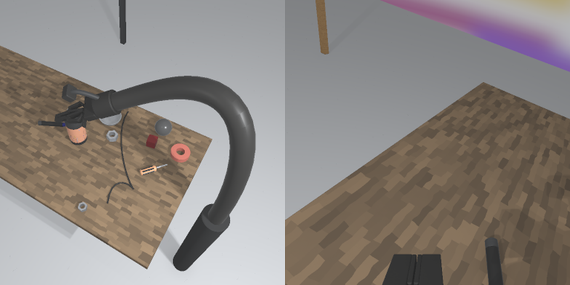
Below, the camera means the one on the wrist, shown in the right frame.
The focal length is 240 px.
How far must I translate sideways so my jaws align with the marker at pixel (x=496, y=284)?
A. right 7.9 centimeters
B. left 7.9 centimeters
A
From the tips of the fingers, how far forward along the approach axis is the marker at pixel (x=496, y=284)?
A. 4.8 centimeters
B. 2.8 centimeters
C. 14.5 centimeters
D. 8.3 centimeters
C
